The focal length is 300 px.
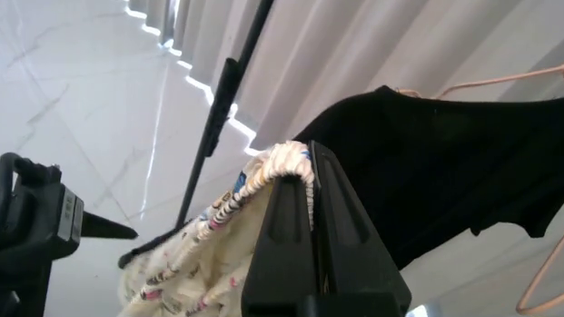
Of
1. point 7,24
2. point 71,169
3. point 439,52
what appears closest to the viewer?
point 439,52

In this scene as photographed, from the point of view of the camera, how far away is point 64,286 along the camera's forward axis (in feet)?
2.738

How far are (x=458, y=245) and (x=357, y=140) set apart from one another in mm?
939

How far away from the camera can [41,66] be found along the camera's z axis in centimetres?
129.1

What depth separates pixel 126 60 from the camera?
1523 mm

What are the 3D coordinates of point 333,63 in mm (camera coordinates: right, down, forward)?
(186, -342, 1056)

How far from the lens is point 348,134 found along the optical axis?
0.360 meters

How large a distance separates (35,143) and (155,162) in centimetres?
41.7

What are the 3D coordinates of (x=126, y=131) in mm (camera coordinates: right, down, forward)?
(-668, -117, 1256)

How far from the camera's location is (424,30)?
2.684 feet

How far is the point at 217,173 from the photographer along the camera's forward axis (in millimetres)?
1305

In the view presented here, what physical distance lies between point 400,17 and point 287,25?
1.510 feet

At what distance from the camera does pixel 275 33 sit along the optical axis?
1211 millimetres

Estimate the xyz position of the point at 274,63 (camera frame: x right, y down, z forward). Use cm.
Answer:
(-3.2, -42.0, 129.8)

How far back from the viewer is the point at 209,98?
1569 mm

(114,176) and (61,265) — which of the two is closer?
(61,265)

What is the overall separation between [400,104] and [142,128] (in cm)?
122.6

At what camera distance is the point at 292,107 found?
1.261 m

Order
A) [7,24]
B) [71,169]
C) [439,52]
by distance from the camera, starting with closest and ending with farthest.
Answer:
[439,52] → [71,169] → [7,24]

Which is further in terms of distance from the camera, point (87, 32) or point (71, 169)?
point (87, 32)

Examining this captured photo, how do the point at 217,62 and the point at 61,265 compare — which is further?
the point at 217,62

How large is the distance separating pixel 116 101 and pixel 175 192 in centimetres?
54.4

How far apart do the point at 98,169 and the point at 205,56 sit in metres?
0.761
